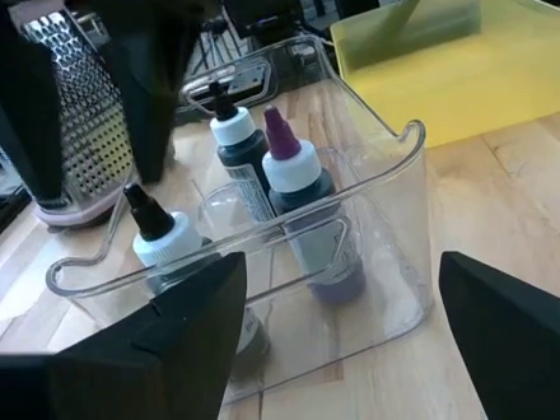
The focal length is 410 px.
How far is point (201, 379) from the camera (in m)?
0.073
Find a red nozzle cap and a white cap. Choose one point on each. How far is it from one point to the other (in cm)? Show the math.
Red nozzle cap: pixel (284, 144), depth ≈ 19.6 cm
White cap: pixel (293, 173), depth ≈ 19.7 cm
Difference in the image plane ≈ 1.4 cm
Depth difference = 19.7 - 19.6 = 0.1 cm
Total distance = √(difference in the image plane² + depth difference²) = √(1.4² + 0.1²) = 1.4 cm
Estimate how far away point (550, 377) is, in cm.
6.6
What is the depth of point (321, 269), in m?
0.178
